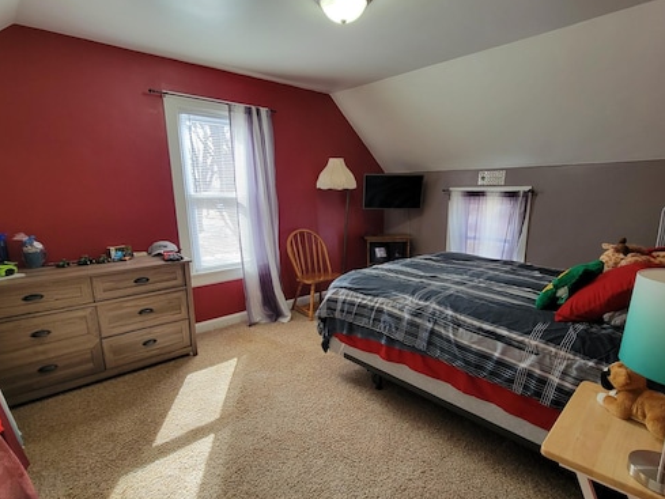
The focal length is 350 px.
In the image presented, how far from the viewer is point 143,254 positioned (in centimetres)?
294

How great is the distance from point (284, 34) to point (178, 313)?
221cm

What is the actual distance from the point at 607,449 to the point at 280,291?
3.10 m

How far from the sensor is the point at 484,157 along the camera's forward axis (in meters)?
3.80

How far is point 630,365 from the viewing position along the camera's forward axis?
75 cm

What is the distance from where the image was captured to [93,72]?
2.69m

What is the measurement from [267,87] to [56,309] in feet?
8.62

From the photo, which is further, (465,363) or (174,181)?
(174,181)

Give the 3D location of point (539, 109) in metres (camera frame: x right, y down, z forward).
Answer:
(1.78, -1.19, 3.03)

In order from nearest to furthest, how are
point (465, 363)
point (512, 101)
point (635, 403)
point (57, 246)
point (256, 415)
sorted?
point (635, 403)
point (465, 363)
point (256, 415)
point (57, 246)
point (512, 101)

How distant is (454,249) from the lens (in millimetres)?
4292

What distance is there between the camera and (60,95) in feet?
8.44

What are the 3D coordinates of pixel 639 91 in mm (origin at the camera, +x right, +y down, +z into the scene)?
(2194, -1116, 2500)

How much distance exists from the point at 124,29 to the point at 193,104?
2.39ft

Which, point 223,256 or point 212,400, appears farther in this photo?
point 223,256

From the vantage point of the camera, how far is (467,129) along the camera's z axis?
3.60m

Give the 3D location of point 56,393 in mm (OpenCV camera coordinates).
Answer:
(-1804, 952, 2324)

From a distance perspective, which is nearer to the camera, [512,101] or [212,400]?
[212,400]

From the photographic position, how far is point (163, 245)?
9.67ft

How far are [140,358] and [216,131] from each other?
206 centimetres

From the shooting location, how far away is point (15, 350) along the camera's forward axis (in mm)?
2156

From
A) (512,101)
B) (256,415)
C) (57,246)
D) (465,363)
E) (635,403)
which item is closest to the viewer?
(635,403)

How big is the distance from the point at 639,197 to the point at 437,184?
1.99 metres
